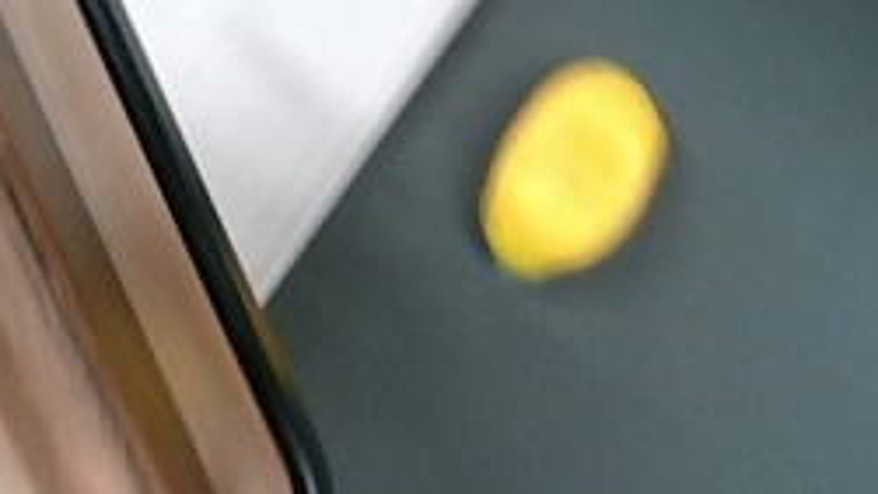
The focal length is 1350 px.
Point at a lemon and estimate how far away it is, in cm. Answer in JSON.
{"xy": [578, 159], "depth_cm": 50.2}
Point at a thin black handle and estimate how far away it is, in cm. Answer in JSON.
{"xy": [159, 131], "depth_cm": 25.2}
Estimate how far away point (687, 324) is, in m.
0.537
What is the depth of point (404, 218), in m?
0.551
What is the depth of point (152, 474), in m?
0.241
